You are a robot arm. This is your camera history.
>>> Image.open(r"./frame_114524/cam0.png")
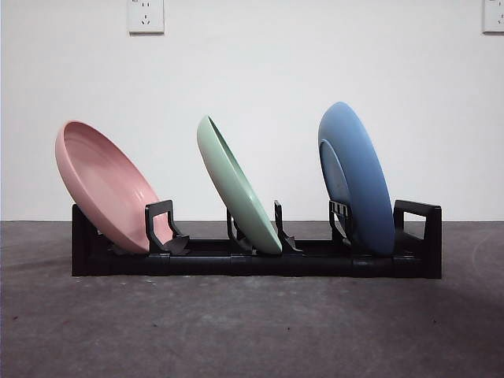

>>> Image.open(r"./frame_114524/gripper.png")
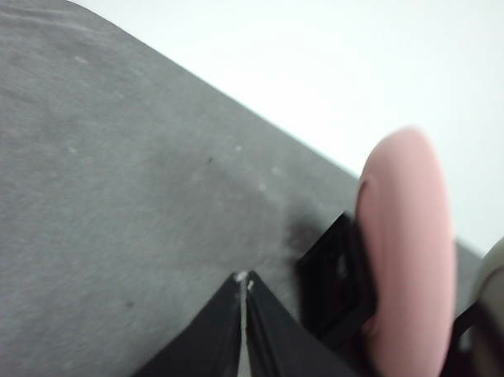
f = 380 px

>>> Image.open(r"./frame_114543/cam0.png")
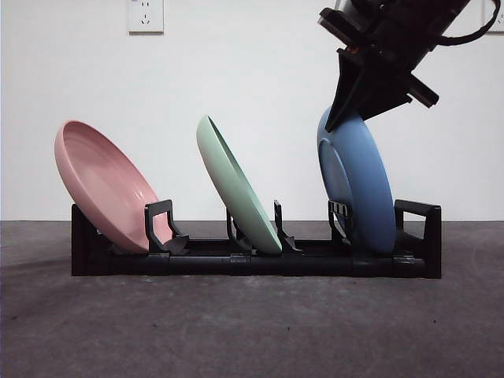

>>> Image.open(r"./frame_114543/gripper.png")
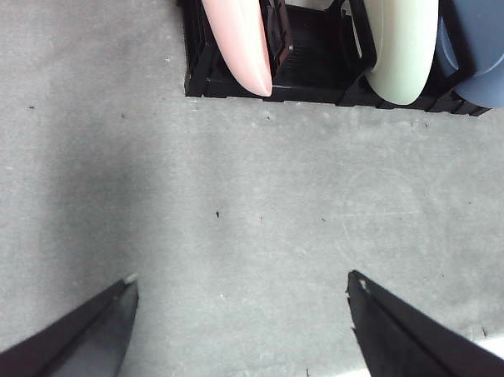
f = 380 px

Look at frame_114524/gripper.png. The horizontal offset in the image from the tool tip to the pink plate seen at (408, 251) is 10 cm right.
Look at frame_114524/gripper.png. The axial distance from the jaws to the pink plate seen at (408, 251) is 9 cm.
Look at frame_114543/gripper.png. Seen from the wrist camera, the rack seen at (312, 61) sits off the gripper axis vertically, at 6 cm up.
